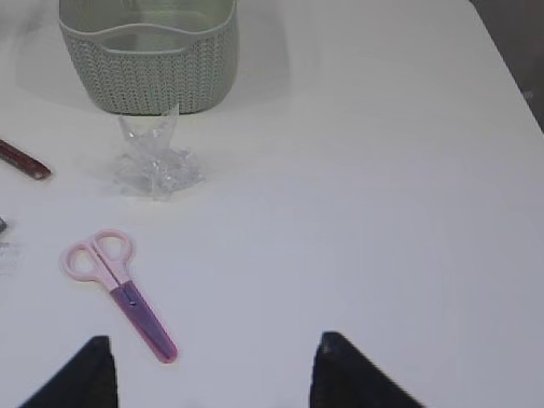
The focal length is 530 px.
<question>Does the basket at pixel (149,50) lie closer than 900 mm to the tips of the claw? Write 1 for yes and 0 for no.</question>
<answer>1</answer>
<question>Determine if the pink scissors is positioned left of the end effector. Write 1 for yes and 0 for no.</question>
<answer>1</answer>
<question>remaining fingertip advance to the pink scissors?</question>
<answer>approx. 237 mm</answer>
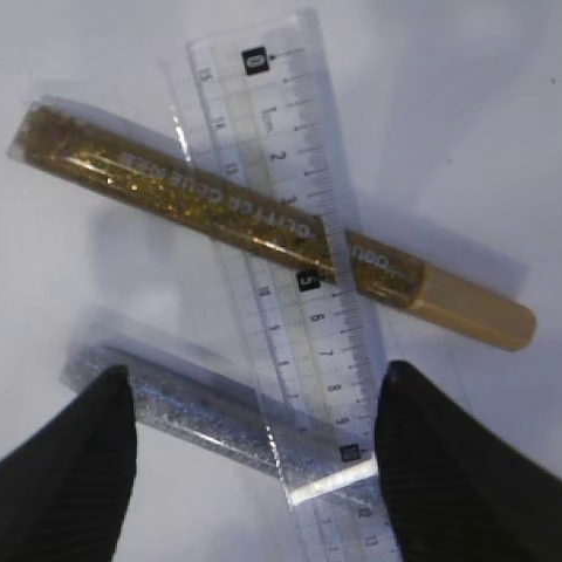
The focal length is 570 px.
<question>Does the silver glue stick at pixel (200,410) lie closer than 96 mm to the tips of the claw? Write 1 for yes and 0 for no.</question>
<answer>1</answer>
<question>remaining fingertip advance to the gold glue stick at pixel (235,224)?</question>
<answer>approx. 27 mm</answer>
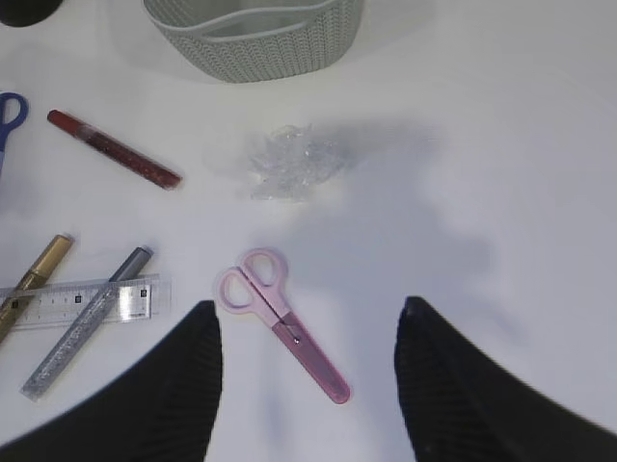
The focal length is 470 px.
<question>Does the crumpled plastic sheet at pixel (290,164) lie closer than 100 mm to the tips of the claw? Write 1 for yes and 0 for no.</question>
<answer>0</answer>
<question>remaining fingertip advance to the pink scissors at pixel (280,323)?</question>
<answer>approx. 173 mm</answer>
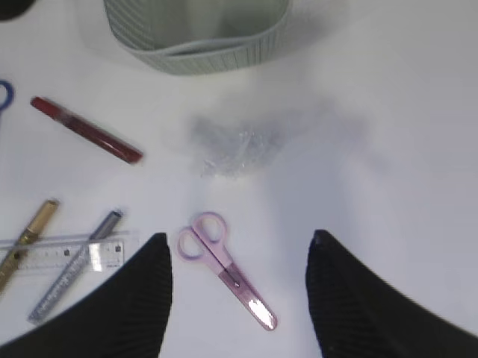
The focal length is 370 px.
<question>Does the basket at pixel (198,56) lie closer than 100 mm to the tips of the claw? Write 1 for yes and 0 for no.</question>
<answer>0</answer>
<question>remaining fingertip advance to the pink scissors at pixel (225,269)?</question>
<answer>approx. 171 mm</answer>
